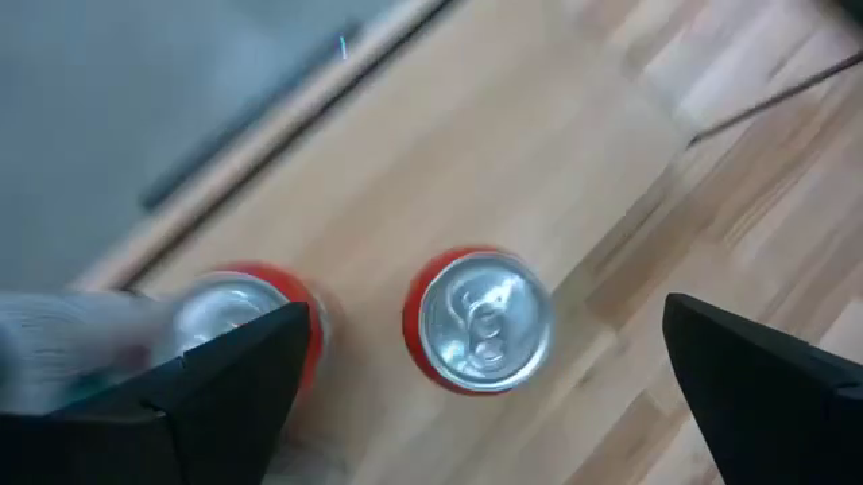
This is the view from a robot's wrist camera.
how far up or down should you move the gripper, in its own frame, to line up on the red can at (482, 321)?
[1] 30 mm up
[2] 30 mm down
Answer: [2] 30 mm down
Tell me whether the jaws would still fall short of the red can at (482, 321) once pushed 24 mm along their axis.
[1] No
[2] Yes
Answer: [2] Yes
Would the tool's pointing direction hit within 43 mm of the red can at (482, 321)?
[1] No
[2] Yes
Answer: [2] Yes
